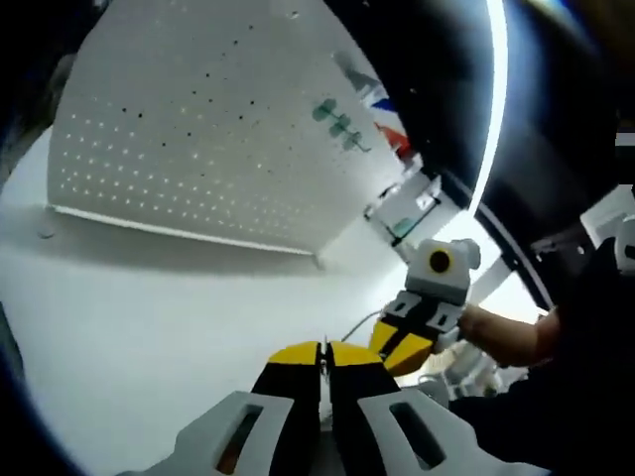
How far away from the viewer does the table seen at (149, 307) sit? 198 mm or so.
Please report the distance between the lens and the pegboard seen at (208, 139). Estimated at 229 mm.
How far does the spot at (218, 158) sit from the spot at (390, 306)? About 290 mm.
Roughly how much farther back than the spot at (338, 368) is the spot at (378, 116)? My estimate is 3315 mm.
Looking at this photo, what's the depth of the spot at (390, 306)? That's 195 mm.
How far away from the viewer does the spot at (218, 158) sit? It's about 260 mm away.
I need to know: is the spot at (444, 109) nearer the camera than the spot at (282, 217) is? no
